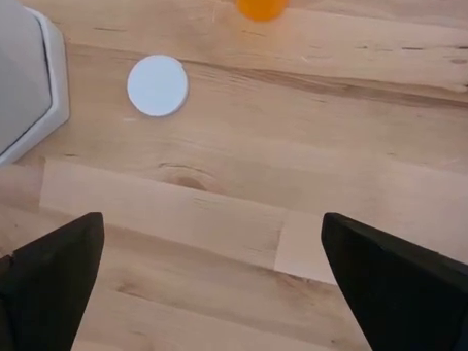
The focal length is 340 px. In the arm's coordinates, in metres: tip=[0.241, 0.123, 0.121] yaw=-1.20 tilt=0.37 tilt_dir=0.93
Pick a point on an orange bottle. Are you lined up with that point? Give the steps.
Orange bottle: at (264, 10)
Going straight down, the gripper lands at: (238, 183)
Error right in the image ≈ 0.017 m
Error up in the image ≈ 0.118 m
Image right, in the arm's axes = (cos(yaw), sin(yaw)) = (cos(-1.20), sin(-1.20)) = (0.362, -0.932)
Image up, in the arm's axes = (-sin(yaw), cos(yaw)) = (0.932, 0.362)
Move = error right × image right + error up × image up = 0.017 × (0.362, -0.932) + 0.118 × (0.932, 0.362) = (0.116, 0.027) m
Goal = tip + move = (0.241, 0.123) + (0.116, 0.027) = (0.357, 0.150) m
Distance to move = √(0.116² + 0.027²) = 0.119 m
Lined up (within 0.02 m)? 0.119 ≥ 0.02, so no
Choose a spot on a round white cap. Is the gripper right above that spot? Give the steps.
Round white cap: at (159, 77)
Going straight down, the gripper lands at: (238, 183)
Error right in the image ≈ -0.059 m
Error up in the image ≈ 0.079 m
Image right, in the arm's axes = (cos(yaw), sin(yaw)) = (cos(-1.20), sin(-1.20)) = (0.362, -0.932)
Image up, in the arm's axes = (-sin(yaw), cos(yaw)) = (0.932, 0.362)
Move = error right × image right + error up × image up = -0.059 × (0.362, -0.932) + 0.079 × (0.932, 0.362) = (0.052, 0.084) m
Goal = tip + move = (0.241, 0.123) + (0.052, 0.084) = (0.293, 0.207) m
Distance to move = √(0.052² + 0.084²) = 0.099 m
Lined up (within 0.02 m)? 0.099 ≥ 0.02, so no
